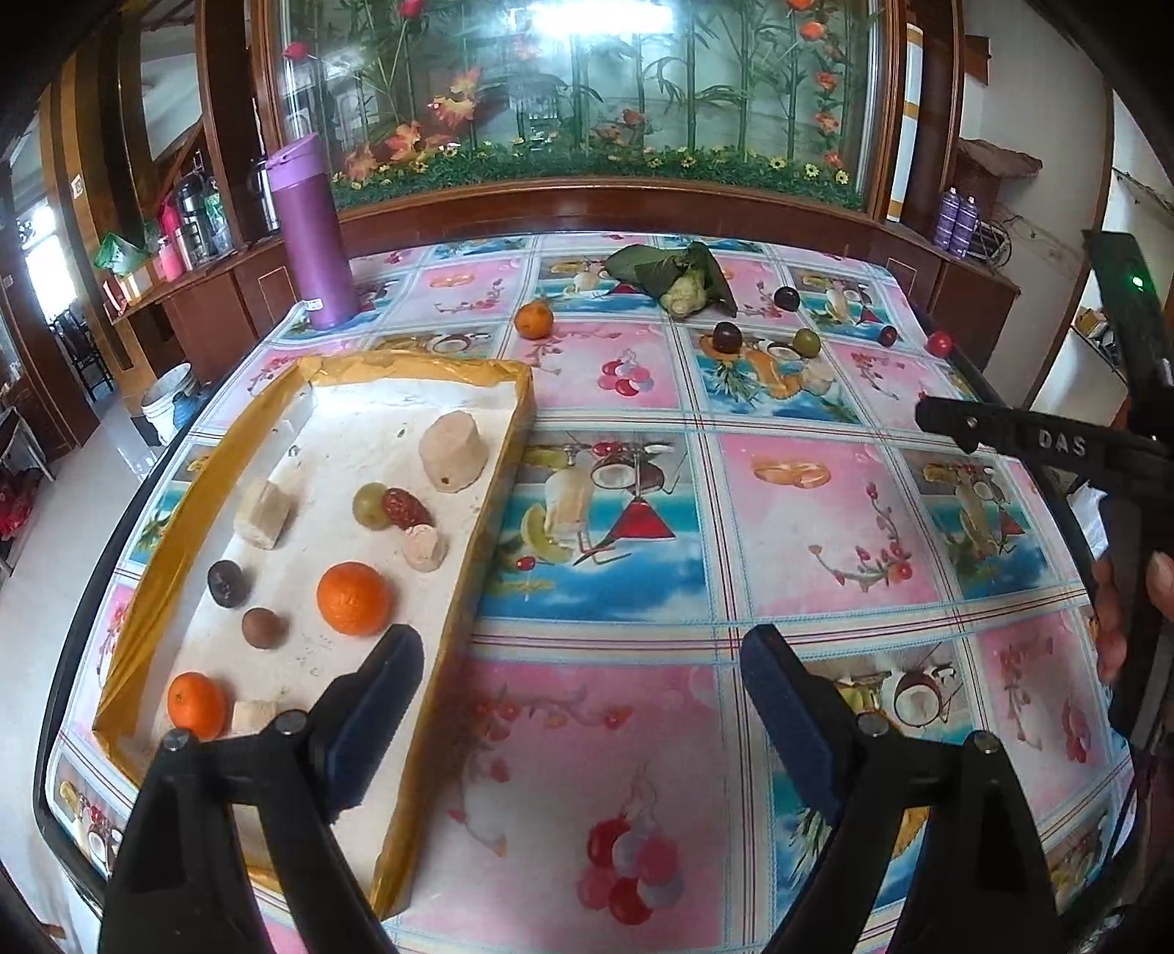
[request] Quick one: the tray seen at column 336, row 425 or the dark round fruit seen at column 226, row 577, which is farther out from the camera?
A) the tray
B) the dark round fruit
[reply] A
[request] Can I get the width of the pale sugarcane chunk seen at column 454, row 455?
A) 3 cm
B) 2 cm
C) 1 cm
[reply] A
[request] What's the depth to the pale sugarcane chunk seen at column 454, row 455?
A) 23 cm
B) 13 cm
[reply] A
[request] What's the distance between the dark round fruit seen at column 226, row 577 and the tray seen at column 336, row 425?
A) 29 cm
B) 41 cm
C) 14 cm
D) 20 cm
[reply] C
